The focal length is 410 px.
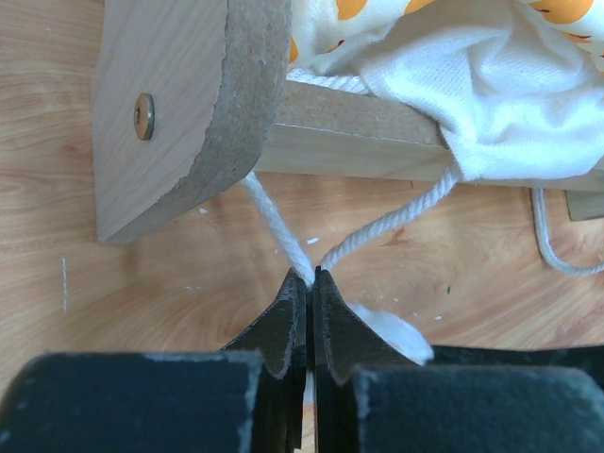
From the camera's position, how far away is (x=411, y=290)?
11.48 inches

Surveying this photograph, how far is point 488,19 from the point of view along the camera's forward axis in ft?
0.38

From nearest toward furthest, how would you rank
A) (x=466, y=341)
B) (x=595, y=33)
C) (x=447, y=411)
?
1. (x=447, y=411)
2. (x=595, y=33)
3. (x=466, y=341)

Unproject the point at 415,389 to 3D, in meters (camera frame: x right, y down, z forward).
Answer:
(0.009, 0.013, 0.032)

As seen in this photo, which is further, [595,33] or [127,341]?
[127,341]

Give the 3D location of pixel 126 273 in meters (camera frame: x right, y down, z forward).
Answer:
(-0.080, 0.022, 0.189)

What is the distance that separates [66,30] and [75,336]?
139mm

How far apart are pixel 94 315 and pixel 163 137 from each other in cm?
11.7

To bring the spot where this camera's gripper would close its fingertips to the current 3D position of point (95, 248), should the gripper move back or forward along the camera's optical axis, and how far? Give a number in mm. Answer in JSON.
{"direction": "forward", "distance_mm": 35}

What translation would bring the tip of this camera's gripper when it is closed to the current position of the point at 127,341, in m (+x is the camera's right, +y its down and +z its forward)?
(-0.082, 0.033, 0.036)

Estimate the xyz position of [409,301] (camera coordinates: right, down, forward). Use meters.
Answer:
(0.077, 0.054, 0.288)

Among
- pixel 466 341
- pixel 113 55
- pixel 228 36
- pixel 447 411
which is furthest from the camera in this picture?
pixel 466 341

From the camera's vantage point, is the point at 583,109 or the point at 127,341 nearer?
the point at 583,109

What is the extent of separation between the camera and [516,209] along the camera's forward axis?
1.282ft

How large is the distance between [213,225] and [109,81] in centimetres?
8.6

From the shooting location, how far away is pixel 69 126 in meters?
0.19

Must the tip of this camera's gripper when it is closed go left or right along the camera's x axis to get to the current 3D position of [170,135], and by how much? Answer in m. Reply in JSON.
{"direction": "left", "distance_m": 0.033}

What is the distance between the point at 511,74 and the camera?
0.13 metres

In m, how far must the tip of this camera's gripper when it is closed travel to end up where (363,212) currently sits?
0.14

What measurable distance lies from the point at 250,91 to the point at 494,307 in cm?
33.8

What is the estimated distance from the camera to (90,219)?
185mm

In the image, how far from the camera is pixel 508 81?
0.440ft

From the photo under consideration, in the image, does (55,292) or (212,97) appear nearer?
(212,97)

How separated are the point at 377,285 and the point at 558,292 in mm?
259

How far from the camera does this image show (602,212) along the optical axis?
431 millimetres

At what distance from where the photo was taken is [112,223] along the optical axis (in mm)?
154

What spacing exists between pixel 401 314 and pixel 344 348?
0.707 feet
